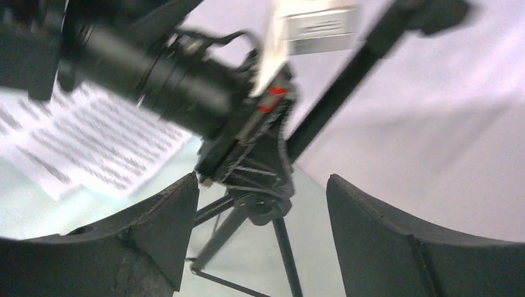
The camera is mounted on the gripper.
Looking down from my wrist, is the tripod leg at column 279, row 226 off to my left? no
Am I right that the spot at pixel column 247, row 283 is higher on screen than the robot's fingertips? No.
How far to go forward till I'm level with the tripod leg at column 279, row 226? About 1.3in along the axis.
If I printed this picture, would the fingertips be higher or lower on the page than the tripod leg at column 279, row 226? In the picture, the fingertips appear higher than the tripod leg at column 279, row 226.
